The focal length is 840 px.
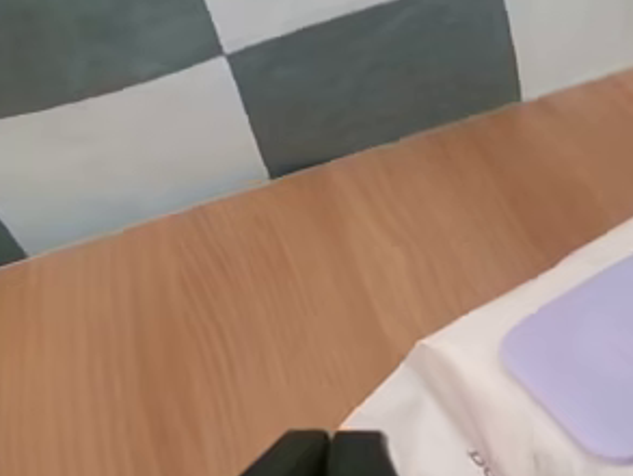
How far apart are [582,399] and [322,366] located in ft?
0.518

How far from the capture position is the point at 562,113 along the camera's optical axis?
1.591 feet

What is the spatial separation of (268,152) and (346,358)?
148 millimetres

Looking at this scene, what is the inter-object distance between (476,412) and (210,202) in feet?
0.837

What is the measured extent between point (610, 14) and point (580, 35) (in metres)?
0.022

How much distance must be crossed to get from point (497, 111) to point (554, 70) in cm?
4.1

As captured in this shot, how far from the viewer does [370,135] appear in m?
0.493

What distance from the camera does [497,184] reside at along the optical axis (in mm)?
452

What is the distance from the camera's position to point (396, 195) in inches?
18.30

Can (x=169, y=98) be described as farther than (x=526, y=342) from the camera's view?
Yes

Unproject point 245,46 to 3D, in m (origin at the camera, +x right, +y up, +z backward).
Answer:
(-0.036, 0.099, -0.452)

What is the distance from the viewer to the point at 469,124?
0.496 metres

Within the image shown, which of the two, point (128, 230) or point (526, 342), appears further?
point (128, 230)

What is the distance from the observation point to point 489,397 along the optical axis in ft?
0.909

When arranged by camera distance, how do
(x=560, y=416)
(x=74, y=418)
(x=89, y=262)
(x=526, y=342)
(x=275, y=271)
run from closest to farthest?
1. (x=560, y=416)
2. (x=526, y=342)
3. (x=74, y=418)
4. (x=275, y=271)
5. (x=89, y=262)

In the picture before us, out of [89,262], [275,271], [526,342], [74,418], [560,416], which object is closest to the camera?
[560,416]

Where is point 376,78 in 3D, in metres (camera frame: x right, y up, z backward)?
(0.035, 0.089, -0.476)

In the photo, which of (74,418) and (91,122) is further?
(91,122)

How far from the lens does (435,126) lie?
19.53 inches

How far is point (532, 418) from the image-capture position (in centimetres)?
26.0

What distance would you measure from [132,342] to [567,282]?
226 millimetres

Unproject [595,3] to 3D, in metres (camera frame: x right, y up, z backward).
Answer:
(0.161, 0.135, -0.477)

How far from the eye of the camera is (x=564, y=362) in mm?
265
